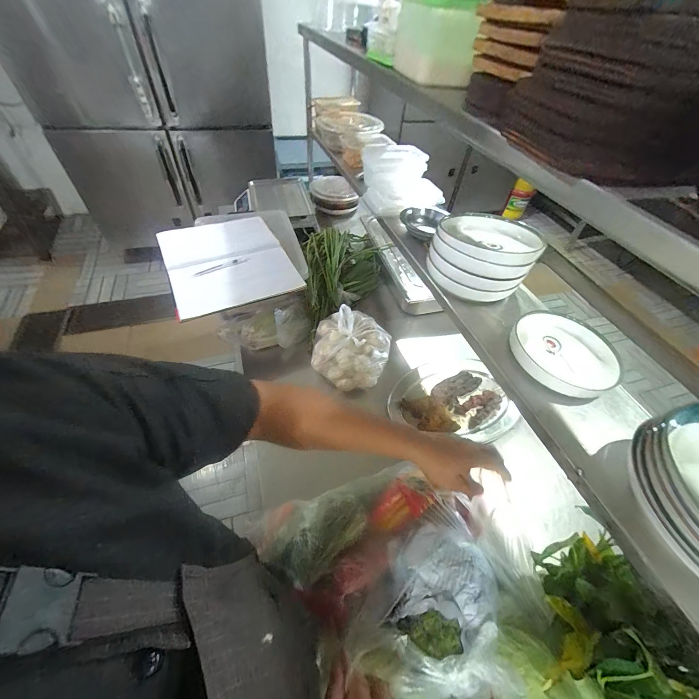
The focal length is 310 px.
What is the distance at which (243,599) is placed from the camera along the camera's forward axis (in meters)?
0.263

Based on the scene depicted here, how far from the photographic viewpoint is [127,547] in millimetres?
181

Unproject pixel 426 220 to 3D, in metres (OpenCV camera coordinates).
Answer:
(0.198, -0.329, 0.787)

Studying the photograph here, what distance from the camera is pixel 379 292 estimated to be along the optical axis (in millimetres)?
1103

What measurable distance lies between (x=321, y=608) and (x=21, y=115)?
2.253 m

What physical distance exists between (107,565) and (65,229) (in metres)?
2.353

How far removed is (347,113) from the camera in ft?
3.726

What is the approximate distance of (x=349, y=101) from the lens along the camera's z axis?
116.3 centimetres

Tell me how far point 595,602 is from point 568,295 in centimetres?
235.6

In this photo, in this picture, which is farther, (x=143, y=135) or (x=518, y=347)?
(x=143, y=135)

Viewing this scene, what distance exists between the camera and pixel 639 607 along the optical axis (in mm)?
384

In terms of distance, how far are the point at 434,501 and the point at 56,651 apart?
0.459 metres

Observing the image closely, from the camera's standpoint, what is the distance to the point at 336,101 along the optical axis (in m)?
1.178

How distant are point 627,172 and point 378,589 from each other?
1.919 feet

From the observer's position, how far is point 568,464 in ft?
1.437

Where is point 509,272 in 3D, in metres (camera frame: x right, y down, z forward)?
(0.307, -0.147, 0.590)

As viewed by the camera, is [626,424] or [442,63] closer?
[626,424]

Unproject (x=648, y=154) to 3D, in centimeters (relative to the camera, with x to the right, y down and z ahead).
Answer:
(31.6, -20.6, 32.5)

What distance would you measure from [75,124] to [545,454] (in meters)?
2.211

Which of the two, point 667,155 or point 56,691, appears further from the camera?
point 667,155

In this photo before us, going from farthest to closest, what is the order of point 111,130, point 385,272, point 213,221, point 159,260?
point 159,260 > point 111,130 > point 385,272 > point 213,221

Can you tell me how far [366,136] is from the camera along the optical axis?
1064 mm

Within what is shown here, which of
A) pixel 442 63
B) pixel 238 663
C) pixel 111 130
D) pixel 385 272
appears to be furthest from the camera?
pixel 111 130
